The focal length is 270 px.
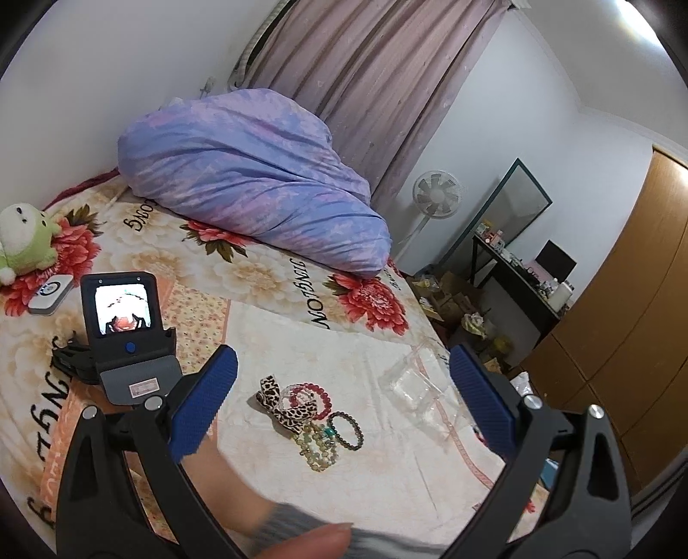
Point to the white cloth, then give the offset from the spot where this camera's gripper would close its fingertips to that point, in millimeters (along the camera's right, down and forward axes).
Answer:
(387,465), offset (72, 265, 211)

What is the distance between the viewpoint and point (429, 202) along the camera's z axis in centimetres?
164.0

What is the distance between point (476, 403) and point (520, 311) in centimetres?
222.7

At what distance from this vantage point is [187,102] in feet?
1.546

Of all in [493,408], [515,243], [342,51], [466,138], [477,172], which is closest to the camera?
[493,408]

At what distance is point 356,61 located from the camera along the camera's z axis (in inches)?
46.49

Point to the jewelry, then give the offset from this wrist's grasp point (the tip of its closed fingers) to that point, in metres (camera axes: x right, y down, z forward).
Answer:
(310, 413), offset (-0.049, 0.170, 0.229)

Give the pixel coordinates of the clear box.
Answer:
(415, 383)

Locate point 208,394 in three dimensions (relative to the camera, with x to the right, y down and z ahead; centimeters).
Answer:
(-4.9, 4.3, 8.0)

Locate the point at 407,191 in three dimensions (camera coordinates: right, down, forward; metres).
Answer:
(0.461, -0.609, 1.778)

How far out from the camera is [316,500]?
24.8 centimetres

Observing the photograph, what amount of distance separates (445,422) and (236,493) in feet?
1.449

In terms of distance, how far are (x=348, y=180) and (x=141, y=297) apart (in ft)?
3.029

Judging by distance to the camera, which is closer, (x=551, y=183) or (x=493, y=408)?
(x=493, y=408)

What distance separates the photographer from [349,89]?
4.230 feet

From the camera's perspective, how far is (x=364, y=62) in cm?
119.9

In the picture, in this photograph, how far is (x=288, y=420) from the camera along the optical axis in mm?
330

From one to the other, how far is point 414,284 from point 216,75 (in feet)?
6.077

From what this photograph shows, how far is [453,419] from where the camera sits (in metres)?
0.497

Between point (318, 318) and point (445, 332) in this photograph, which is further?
point (445, 332)
